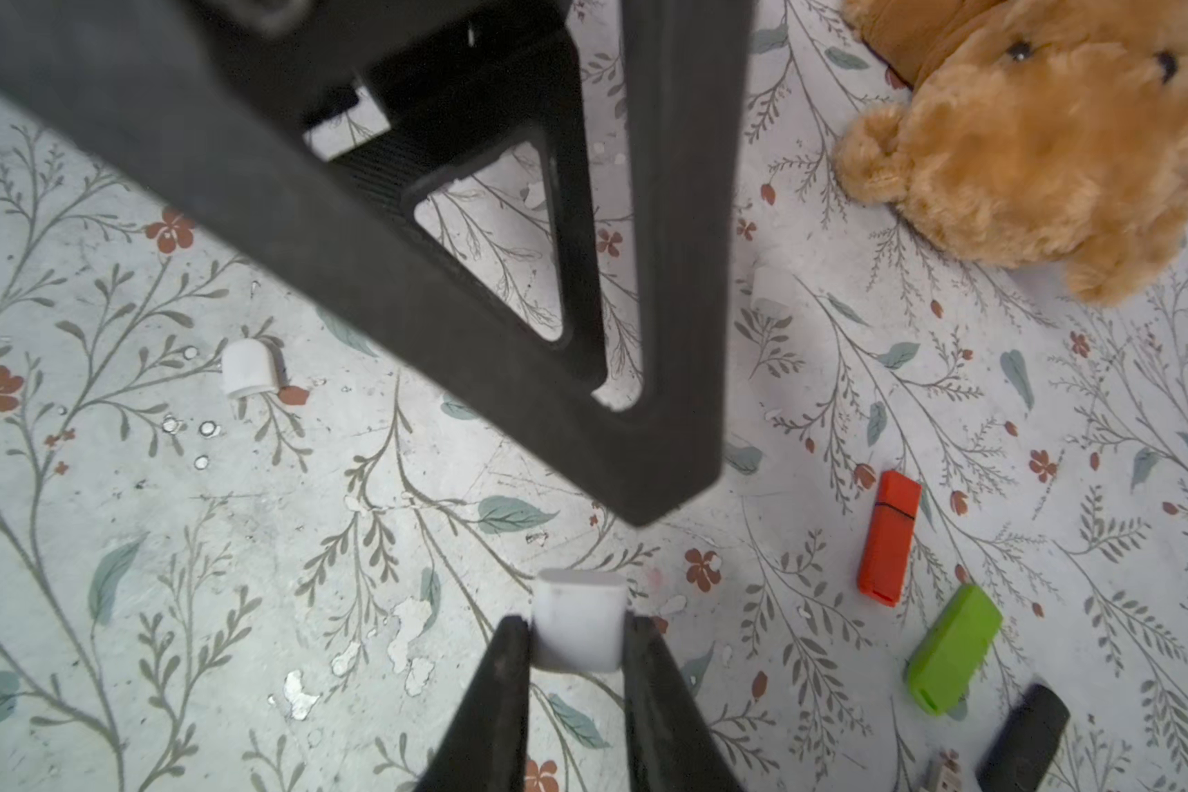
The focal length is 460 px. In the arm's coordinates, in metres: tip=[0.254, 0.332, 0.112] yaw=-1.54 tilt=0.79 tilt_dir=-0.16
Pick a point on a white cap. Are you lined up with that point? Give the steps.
White cap: pixel (580, 614)
Going straight down, the gripper lands at: (579, 645)
Error right in the image ≈ -0.001 m
Error up in the image ≈ 0.006 m
Image right, in the arm's axes = (cos(yaw), sin(yaw)) = (cos(-1.54), sin(-1.54)) = (0.031, -1.000)
Image up, in the arm's axes = (-sin(yaw), cos(yaw)) = (1.000, 0.031)
Move = error right × image right + error up × image up = -0.001 × (0.031, -1.000) + 0.006 × (1.000, 0.031) = (0.006, 0.001) m
Target = tip + move = (0.254, 0.332) + (0.006, 0.001) = (0.260, 0.333) m
Length of the move = √(0.006² + 0.001²) = 0.006 m
Lined up (within 0.02 m)? 0.006 < 0.02, so yes
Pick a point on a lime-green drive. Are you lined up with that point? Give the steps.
Lime-green drive: pixel (953, 649)
Going straight down, the gripper lands at: (579, 645)
Error right in the image ≈ 0.185 m
Error up in the image ≈ -0.024 m
Image right, in the arm's axes = (cos(yaw), sin(yaw)) = (cos(-1.54), sin(-1.54)) = (0.031, -1.000)
Image up, in the arm's axes = (-sin(yaw), cos(yaw)) = (1.000, 0.031)
Move = error right × image right + error up × image up = 0.185 × (0.031, -1.000) + (-0.024) × (1.000, 0.031) = (-0.018, -0.186) m
Target = tip + move = (0.254, 0.332) + (-0.018, -0.186) = (0.236, 0.146) m
Length of the move = √((-0.018)² + (-0.186)²) = 0.187 m
Lined up (within 0.02 m)? 0.187 ≥ 0.02, so no
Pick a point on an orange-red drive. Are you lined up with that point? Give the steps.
Orange-red drive: pixel (891, 538)
Going straight down, the gripper lands at: (579, 645)
Error right in the image ≈ 0.162 m
Error up in the image ≈ 0.020 m
Image right, in the arm's axes = (cos(yaw), sin(yaw)) = (cos(-1.54), sin(-1.54)) = (0.031, -1.000)
Image up, in the arm's axes = (-sin(yaw), cos(yaw)) = (1.000, 0.031)
Move = error right × image right + error up × image up = 0.162 × (0.031, -1.000) + 0.020 × (1.000, 0.031) = (0.025, -0.161) m
Target = tip + move = (0.254, 0.332) + (0.025, -0.161) = (0.279, 0.171) m
Length of the move = √(0.025² + (-0.161)²) = 0.163 m
Lined up (within 0.02 m)? 0.163 ≥ 0.02, so no
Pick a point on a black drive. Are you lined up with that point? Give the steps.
Black drive: pixel (1024, 743)
Going straight down, the gripper lands at: (579, 645)
Error right in the image ≈ 0.215 m
Error up in the image ≈ -0.060 m
Image right, in the arm's axes = (cos(yaw), sin(yaw)) = (cos(-1.54), sin(-1.54)) = (0.031, -1.000)
Image up, in the arm's axes = (-sin(yaw), cos(yaw)) = (1.000, 0.031)
Move = error right × image right + error up × image up = 0.215 × (0.031, -1.000) + (-0.060) × (1.000, 0.031) = (-0.053, -0.217) m
Target = tip + move = (0.254, 0.332) + (-0.053, -0.217) = (0.201, 0.115) m
Length of the move = √((-0.053)² + (-0.217)²) = 0.223 m
Lined up (within 0.02 m)? 0.223 ≥ 0.02, so no
